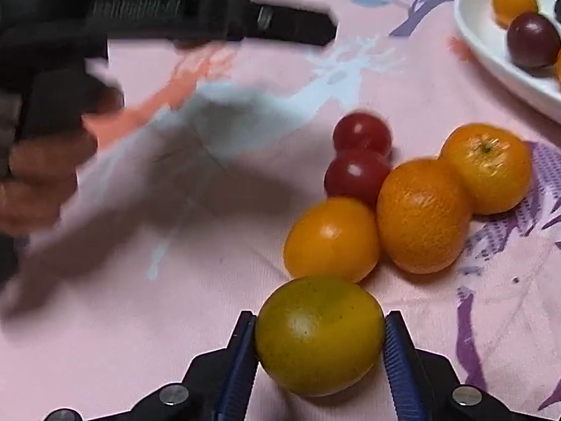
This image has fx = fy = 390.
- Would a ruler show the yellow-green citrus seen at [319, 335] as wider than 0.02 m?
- yes
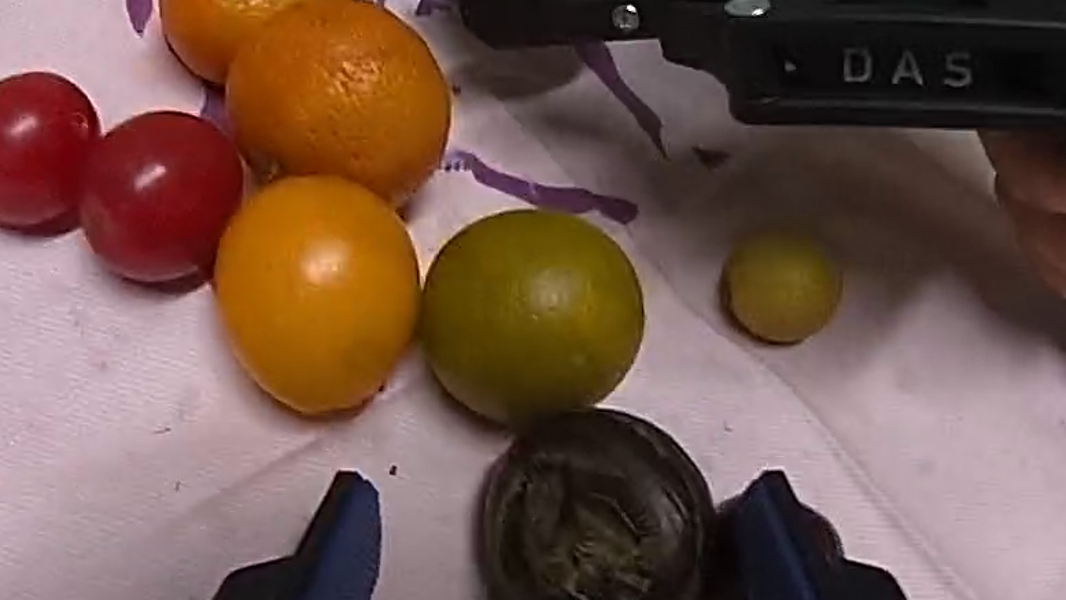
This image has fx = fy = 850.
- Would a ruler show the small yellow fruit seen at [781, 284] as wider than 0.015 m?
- yes
